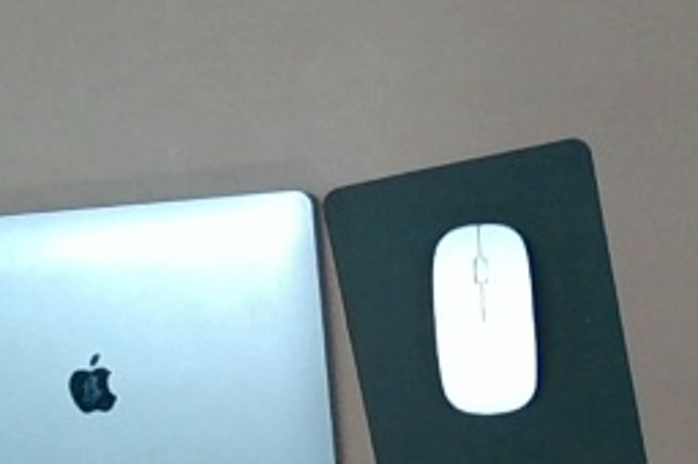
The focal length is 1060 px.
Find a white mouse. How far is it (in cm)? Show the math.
Position in the image: (483, 312)
Edges: (477, 224), (491, 412)
Span in pixels = sqrt((491 - 477)^2 + (412 - 224)^2) = 189 px
Real span: about 11.1 cm
Distance from the camera = focal length * real span / span in pixels = 1060 * 11.1 / 189 = 62.3 cm
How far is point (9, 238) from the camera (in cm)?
66.0
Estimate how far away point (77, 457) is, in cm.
67.3
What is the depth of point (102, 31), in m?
0.644
